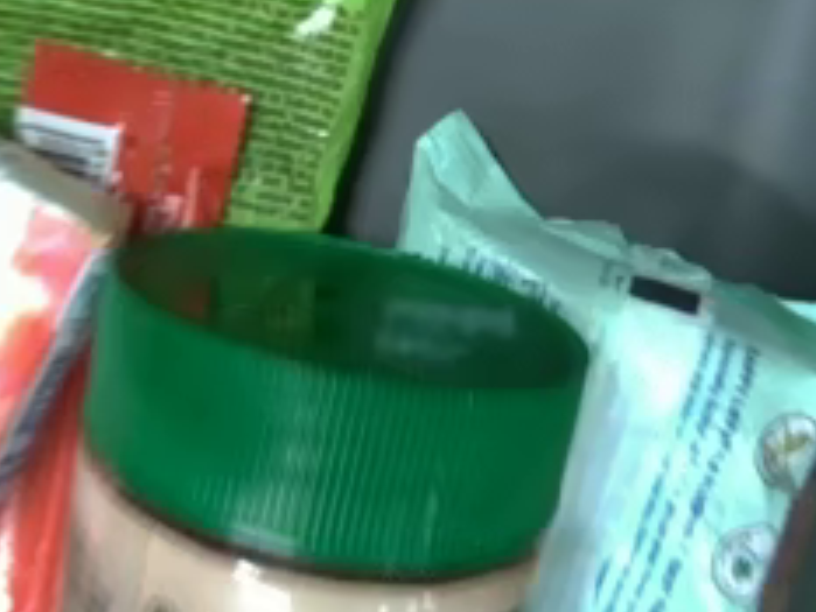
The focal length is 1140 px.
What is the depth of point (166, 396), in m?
0.135
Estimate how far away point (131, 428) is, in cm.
13.9
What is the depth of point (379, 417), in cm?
12.7
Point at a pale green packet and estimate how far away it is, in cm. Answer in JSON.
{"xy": [723, 379], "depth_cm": 17.1}
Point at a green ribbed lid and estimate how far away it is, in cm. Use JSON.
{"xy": [334, 386], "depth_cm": 12.6}
